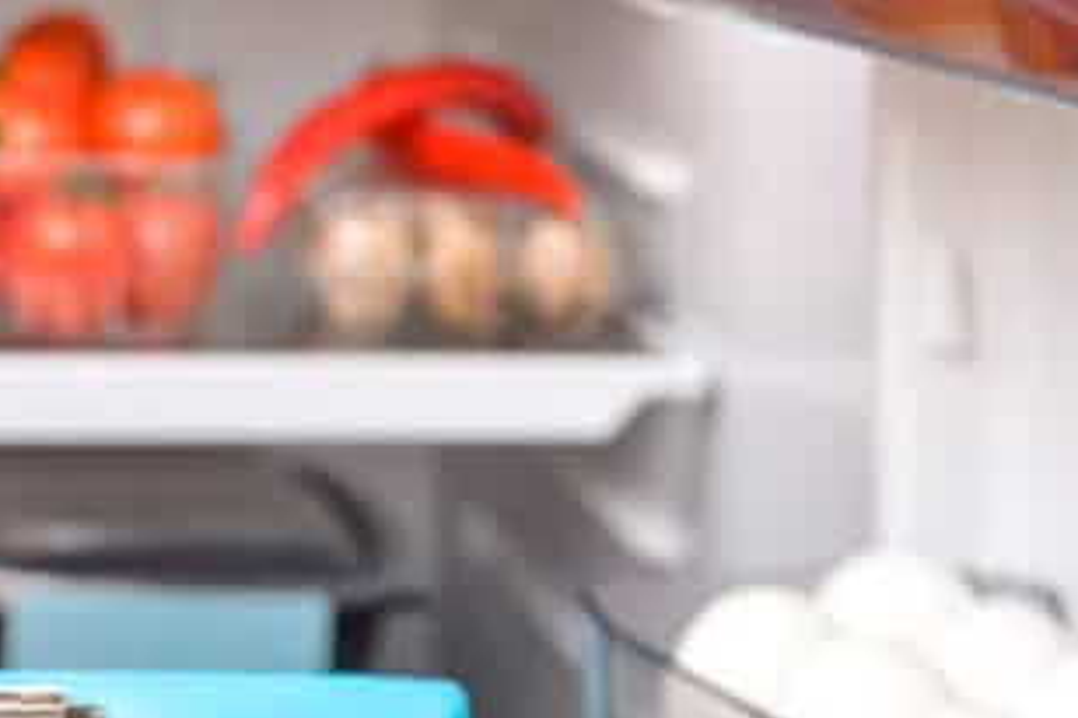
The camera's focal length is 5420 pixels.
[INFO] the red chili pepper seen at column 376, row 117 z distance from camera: 1.61m
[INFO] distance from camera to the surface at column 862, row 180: 1.45m
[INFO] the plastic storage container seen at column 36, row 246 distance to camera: 1.57m
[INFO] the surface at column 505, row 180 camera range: 1.61m
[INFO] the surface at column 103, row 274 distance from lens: 1.57m
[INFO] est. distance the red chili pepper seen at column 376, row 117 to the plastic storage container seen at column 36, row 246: 0.12m
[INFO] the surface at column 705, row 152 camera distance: 1.55m
